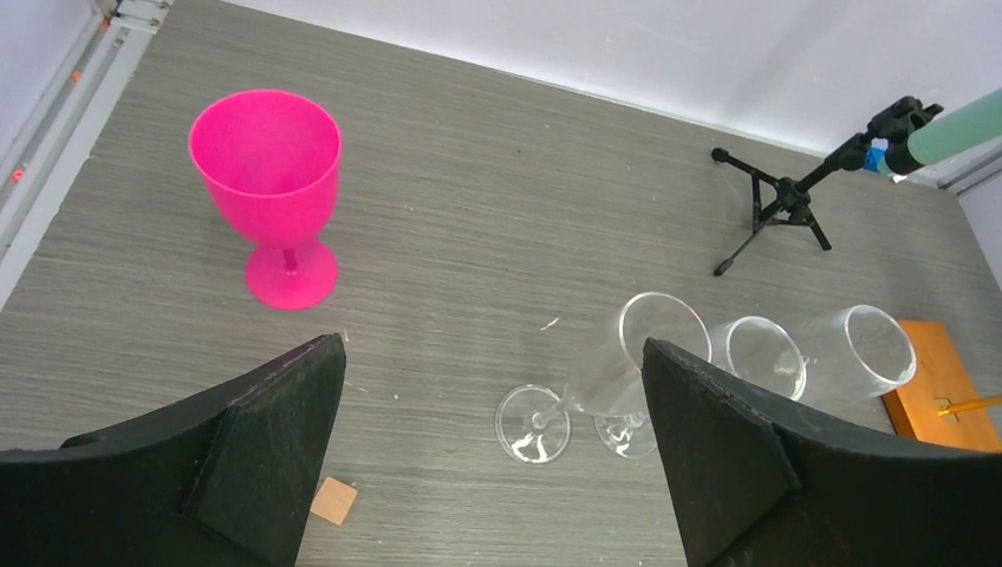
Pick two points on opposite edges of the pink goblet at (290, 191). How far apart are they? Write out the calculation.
Physical size: about 7.4 cm
Edge pixels: (226, 219), (338, 171)
Size in the image = sqrt((338 - 226)^2 + (219 - 171)^2) = 122 px
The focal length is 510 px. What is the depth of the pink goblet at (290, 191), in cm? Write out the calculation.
Depth = focal length * physical size / size in the image = 510 * 7.4 / 122 = 30.9 cm
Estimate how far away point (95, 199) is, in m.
0.424
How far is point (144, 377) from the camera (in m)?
0.375
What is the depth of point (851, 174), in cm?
73.6
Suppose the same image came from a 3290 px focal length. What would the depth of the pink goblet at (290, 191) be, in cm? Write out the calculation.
Depth = focal length * physical size / size in the image = 3290 * 7.4 / 122 = 199.6 cm
